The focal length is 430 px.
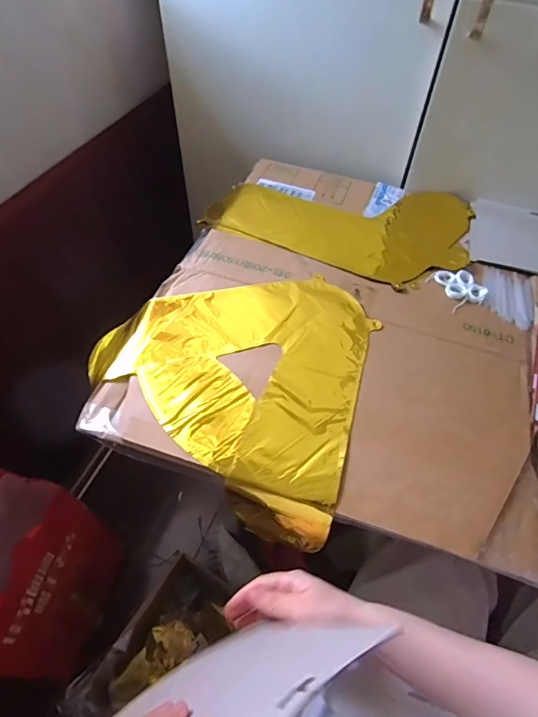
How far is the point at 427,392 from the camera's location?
0.50 meters

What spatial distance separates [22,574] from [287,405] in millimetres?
601

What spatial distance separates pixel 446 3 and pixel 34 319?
0.92 m

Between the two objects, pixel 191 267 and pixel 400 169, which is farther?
pixel 400 169

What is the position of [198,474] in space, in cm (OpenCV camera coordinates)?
(-7.1, 11.9, 44.5)

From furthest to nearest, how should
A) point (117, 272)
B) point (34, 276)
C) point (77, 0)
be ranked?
point (117, 272) → point (34, 276) → point (77, 0)

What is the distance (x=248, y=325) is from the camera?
0.54 meters

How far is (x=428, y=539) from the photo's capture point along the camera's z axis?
15.90 inches

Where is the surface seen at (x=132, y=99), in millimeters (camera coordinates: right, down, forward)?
(-264, -501, 851)

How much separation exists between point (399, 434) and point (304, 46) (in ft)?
2.18

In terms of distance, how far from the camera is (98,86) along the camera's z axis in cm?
81.1

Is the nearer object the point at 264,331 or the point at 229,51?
the point at 264,331

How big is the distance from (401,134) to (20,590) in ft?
3.29

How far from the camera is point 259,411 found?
47.4cm

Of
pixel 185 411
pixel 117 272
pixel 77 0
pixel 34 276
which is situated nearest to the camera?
pixel 185 411

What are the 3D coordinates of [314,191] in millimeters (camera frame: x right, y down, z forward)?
(78, -286, 739)

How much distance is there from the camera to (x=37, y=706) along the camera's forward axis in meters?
1.27

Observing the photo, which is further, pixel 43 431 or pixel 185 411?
pixel 43 431

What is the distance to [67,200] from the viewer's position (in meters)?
0.90

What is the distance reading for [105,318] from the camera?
1.06m

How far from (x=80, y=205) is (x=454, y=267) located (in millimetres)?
753

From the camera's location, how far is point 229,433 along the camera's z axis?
1.509ft

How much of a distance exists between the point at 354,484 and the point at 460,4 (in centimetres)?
63.3
